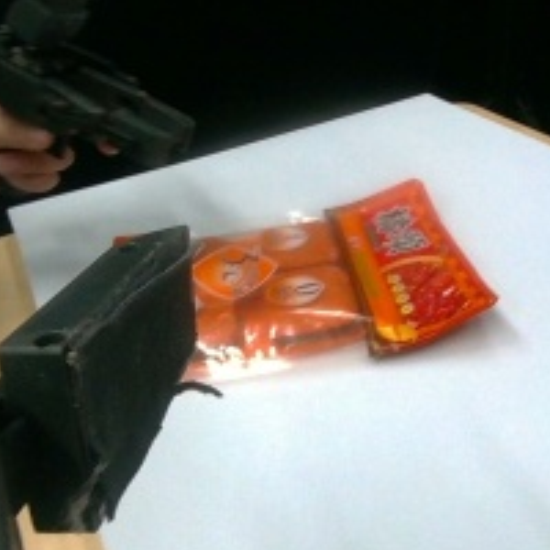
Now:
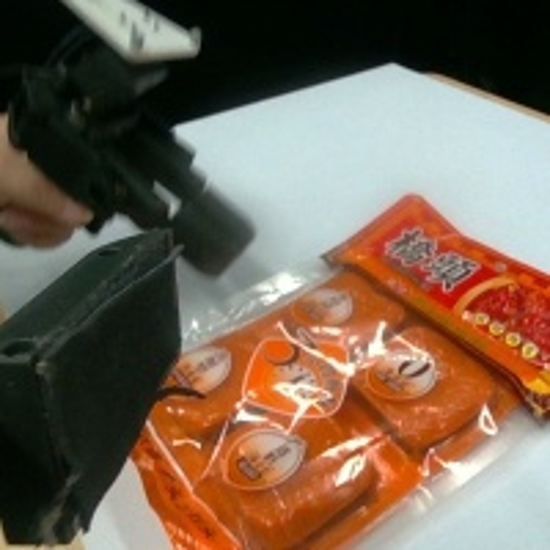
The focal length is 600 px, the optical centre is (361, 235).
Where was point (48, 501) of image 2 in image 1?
on the gripper
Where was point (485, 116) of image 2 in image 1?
[516, 151]
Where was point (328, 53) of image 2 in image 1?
[365, 75]
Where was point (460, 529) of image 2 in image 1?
out of view
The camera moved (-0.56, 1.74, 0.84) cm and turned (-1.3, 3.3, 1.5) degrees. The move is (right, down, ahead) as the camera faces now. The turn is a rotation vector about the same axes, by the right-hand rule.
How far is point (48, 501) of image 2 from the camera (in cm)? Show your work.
Match in image 1: it moves with the camera, so can't triangulate
Estimated depth ~ 6.8 cm
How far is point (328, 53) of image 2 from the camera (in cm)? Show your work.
Match in image 1: (365, 75)
Lens distortion: small
With the camera's turn undone = (365, 75) rotated by (1.3, -3.3, -1.5) degrees = (326, 60)
Disparity in y = 60 - 53 = 7 px, too small to triangulate
Estimated depth ~ 149.4 cm
